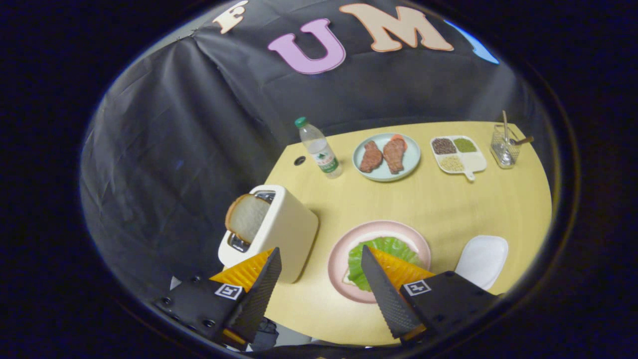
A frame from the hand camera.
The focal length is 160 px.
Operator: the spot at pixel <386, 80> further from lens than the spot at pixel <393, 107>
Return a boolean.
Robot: False
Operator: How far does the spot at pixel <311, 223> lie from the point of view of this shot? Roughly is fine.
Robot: 0.38 m
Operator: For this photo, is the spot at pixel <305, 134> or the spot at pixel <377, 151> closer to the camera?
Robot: The spot at pixel <305, 134>
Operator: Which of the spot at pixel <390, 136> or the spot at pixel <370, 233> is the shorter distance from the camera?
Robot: The spot at pixel <370, 233>
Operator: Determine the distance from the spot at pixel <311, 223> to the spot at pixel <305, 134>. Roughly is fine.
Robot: 0.26 m
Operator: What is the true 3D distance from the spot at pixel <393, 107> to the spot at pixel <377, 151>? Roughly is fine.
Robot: 0.33 m
